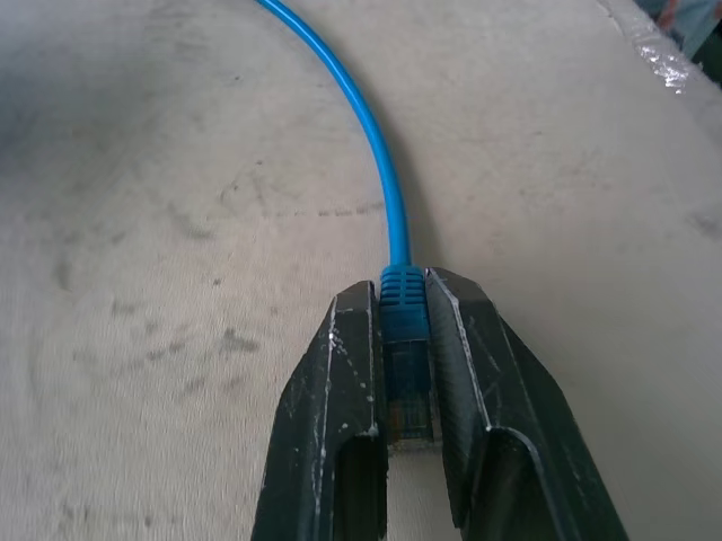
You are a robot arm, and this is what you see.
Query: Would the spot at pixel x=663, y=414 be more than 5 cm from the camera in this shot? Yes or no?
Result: Yes
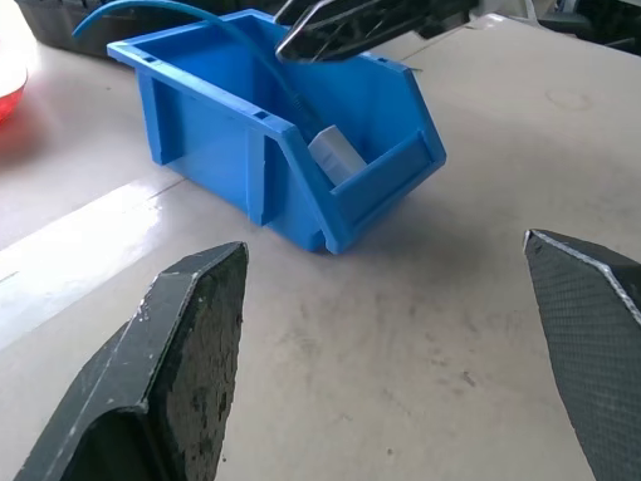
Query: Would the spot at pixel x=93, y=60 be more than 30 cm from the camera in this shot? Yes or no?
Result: Yes
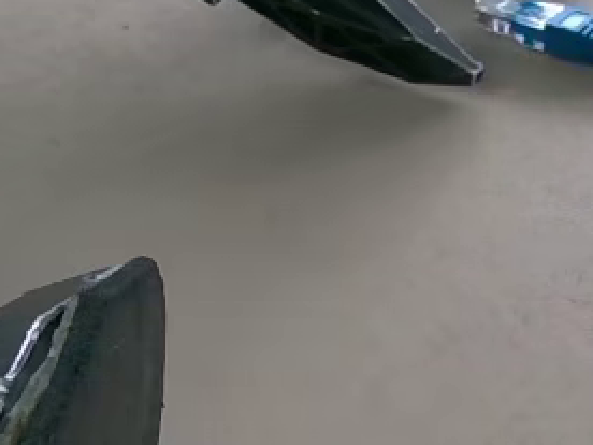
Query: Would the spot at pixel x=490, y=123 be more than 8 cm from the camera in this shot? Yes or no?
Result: Yes
